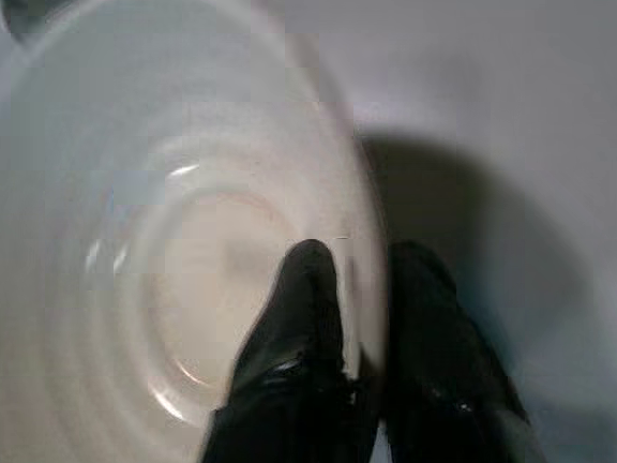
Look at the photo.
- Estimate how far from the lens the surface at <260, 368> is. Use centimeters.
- 6.5 centimeters from the camera.
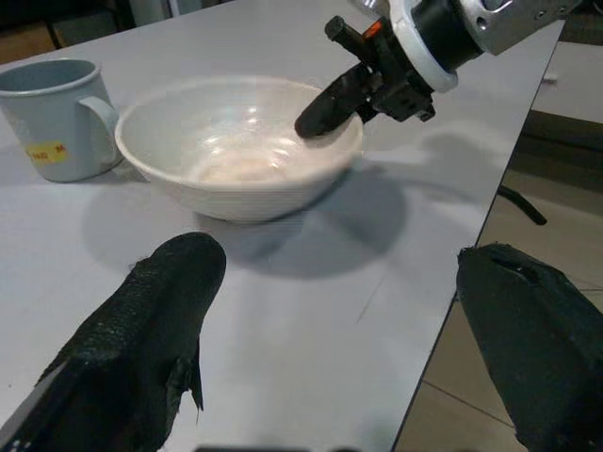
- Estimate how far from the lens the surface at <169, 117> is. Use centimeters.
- 29.9 centimeters from the camera.
